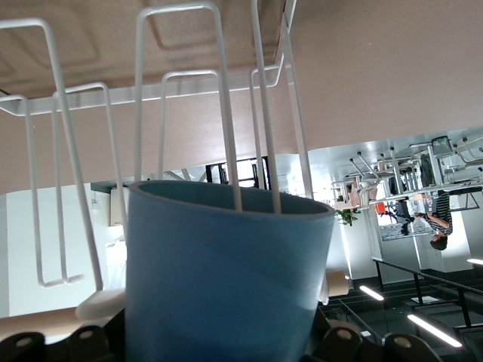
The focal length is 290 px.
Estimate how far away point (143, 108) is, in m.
0.287
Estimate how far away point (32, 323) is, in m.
0.158
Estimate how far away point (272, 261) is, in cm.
7.8
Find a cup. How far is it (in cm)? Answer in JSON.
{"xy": [226, 280], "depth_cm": 7.7}
